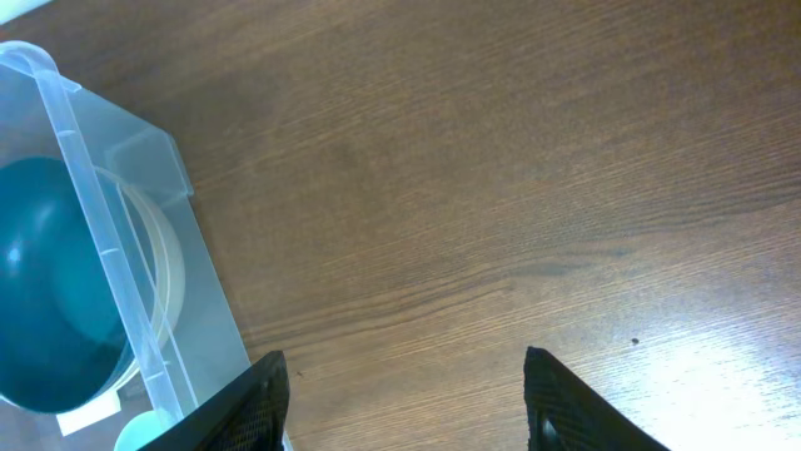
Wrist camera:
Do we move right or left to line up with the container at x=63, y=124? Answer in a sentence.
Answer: Measured against the claw, the container at x=63, y=124 lies left.
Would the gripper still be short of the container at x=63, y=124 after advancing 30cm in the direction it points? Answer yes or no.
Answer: no
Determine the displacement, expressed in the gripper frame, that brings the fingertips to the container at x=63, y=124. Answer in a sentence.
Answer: It's 21.3cm to the left, 2.3cm up and 18.5cm forward.
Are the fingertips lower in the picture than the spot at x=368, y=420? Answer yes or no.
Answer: No.
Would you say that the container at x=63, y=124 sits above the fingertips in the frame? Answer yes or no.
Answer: Yes.
